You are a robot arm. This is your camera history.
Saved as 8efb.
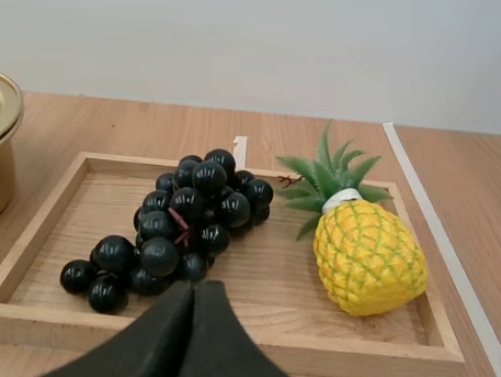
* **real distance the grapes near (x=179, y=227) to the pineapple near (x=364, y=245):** 10.3 centimeters
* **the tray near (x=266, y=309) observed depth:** 25.7 centimeters
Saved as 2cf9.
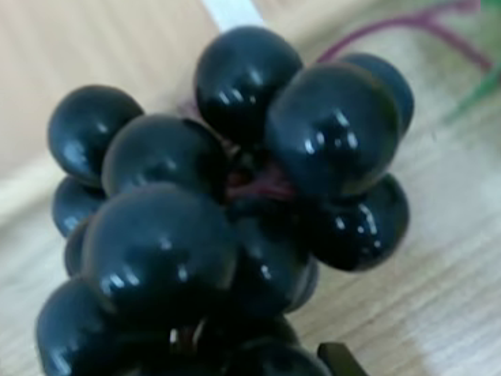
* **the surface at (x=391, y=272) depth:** 14.4 centimeters
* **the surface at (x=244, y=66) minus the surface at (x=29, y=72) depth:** -7.6 centimeters
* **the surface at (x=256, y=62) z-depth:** 9.4 centimeters
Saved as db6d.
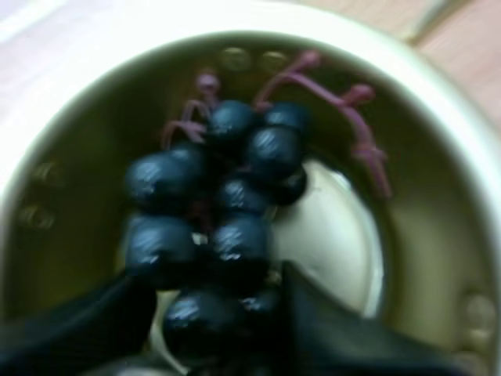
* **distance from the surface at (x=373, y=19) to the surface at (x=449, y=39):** 3.7 centimeters
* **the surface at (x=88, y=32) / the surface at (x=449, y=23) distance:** 19.3 centimeters
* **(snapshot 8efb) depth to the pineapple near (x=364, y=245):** 23.1 centimeters
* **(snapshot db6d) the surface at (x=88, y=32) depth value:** 17.4 centimeters
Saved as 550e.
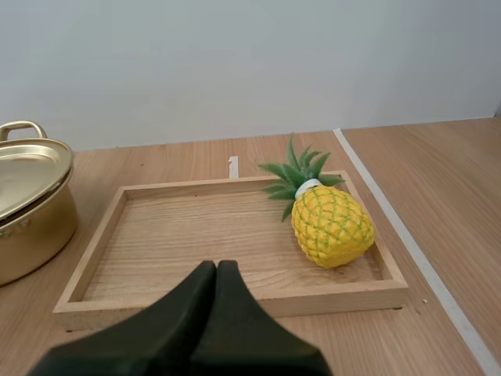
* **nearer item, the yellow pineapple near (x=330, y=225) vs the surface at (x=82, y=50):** the yellow pineapple near (x=330, y=225)
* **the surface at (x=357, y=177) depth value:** 37.5 centimeters
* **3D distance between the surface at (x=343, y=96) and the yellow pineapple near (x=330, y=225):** 29.3 centimeters
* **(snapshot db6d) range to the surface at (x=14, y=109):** 17.2 centimeters
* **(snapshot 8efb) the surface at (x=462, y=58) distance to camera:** 43.9 centimeters
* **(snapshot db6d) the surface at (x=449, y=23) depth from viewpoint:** 14.6 centimeters
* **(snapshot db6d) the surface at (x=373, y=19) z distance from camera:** 15.2 centimeters
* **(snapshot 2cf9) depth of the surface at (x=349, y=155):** 8.0 centimeters
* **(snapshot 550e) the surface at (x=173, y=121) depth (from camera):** 46.0 centimeters
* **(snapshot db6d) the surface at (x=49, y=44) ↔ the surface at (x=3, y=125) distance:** 5.4 centimeters
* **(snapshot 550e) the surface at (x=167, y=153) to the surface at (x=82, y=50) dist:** 17.2 centimeters
